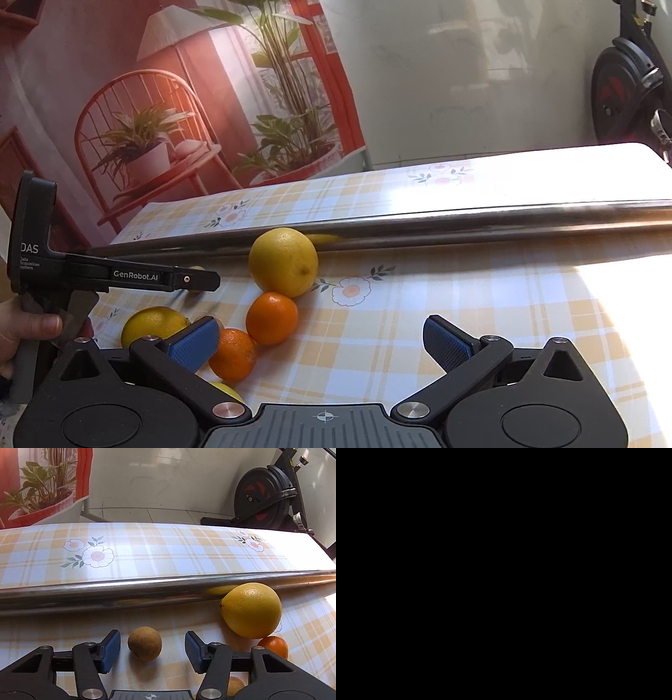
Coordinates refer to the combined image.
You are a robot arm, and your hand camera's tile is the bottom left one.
the small brown round fruit seen at (145, 643) real width: 26 millimetres
the long steel tube seen at (128, 590) range from camera: 178 millimetres
dist the small brown round fruit seen at (145, 643) to the large yellow citrus seen at (251, 611): 98 millimetres
